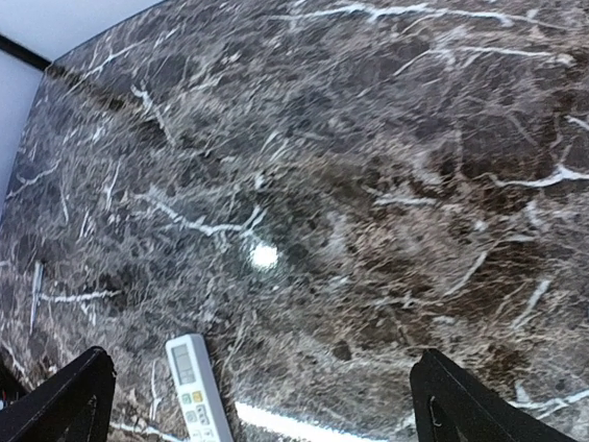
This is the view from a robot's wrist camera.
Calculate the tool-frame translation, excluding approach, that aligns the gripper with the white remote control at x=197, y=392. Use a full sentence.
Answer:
To line the gripper up with the white remote control at x=197, y=392 in its own frame, it should move 2.4 in to the left and 7.8 in down.
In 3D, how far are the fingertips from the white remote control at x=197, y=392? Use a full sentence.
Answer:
The Euclidean distance from the gripper fingertips to the white remote control at x=197, y=392 is 9.3 in.
